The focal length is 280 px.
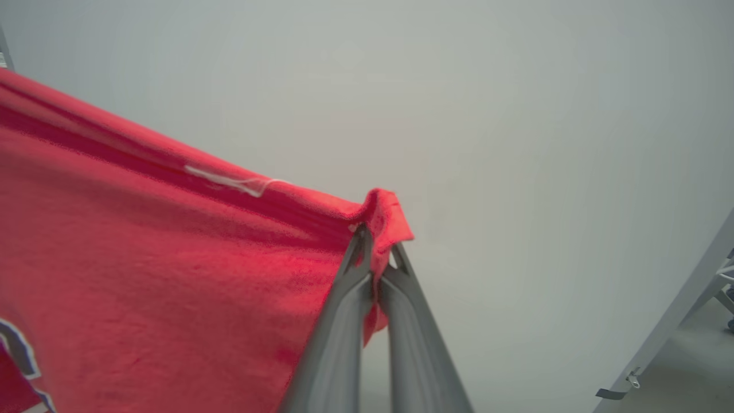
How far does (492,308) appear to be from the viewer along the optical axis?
1.397ft

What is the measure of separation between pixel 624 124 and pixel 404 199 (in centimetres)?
25.7

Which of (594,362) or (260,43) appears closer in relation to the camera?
(260,43)

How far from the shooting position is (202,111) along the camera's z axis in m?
0.41

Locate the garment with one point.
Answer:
[161, 275]

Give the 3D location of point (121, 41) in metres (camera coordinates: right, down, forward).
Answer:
(-0.362, -0.242, 0.397)

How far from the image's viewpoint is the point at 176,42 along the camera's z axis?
376 millimetres

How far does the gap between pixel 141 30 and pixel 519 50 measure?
49.5 cm

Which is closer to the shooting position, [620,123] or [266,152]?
[620,123]

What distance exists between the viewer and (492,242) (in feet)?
1.25

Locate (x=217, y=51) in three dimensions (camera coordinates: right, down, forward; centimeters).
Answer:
(-19.9, -20.5, 36.9)

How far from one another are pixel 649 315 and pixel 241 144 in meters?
0.63

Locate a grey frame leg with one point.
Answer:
(721, 297)

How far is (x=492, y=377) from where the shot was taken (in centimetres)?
48.2

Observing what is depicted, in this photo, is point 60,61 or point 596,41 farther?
point 60,61

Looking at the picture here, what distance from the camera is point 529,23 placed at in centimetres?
27.7

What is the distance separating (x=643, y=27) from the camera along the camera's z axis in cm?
25.4

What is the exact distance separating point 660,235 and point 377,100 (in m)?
0.38

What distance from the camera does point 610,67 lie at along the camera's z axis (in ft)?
0.90
